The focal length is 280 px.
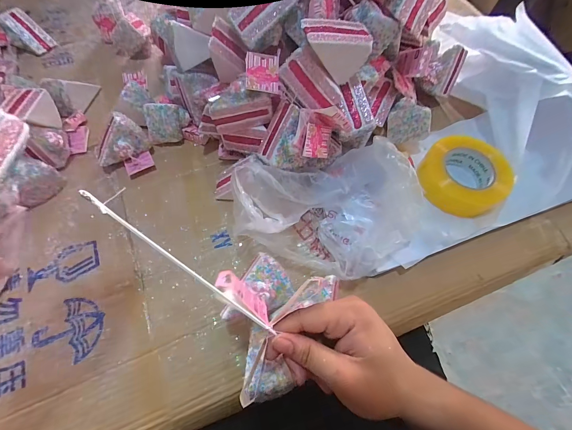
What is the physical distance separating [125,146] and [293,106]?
285 millimetres

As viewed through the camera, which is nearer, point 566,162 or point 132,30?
point 566,162

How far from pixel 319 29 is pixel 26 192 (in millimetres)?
484

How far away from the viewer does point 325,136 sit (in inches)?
15.95

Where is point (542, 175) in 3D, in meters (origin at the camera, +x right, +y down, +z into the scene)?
(0.424, -0.065, 0.456)

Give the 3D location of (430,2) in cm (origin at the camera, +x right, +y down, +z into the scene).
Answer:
(19.6, -28.8, 37.4)

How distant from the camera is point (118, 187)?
18.53 inches

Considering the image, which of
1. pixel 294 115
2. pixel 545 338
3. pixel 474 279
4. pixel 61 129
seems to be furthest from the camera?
pixel 545 338

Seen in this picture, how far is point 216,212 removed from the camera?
0.455 metres

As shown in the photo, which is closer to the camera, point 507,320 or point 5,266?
point 5,266

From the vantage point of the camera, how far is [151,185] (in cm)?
47.5

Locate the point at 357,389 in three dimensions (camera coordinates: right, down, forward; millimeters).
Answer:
(52, 126, 200)

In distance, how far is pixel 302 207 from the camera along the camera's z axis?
398 mm

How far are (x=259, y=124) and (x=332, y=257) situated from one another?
230mm

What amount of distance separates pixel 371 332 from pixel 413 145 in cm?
37.2

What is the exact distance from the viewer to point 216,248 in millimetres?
429

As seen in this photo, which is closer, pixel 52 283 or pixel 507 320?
pixel 52 283

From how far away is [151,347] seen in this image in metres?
0.368

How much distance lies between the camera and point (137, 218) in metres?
0.447

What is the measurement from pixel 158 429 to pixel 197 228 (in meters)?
0.262

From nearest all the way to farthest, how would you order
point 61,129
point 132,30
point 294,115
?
point 294,115, point 61,129, point 132,30

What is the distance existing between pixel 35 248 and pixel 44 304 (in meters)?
0.092

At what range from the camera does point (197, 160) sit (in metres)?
0.496
